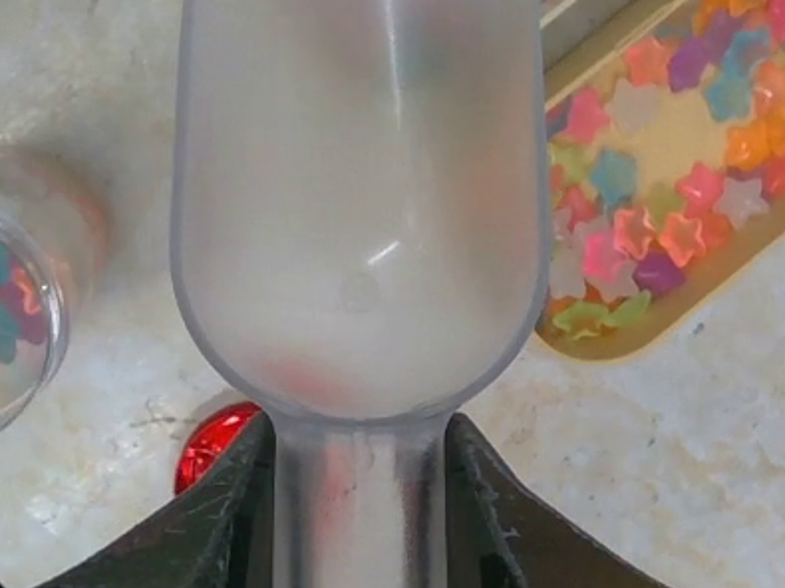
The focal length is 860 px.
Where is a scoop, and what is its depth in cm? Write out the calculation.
Position in the image: (362, 153)
Edge pixels: (179, 301), (539, 301)
Size in pixels = 539 - 179 = 360 px
Actual size: about 5.2 cm
Distance = focal length * actual size / size in pixels = 860 * 5.2 / 360 = 12.4 cm
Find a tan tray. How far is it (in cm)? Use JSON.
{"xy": [672, 138], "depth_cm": 34.8}
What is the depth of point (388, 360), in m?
0.119
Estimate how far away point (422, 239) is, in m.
0.118
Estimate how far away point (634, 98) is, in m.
0.336
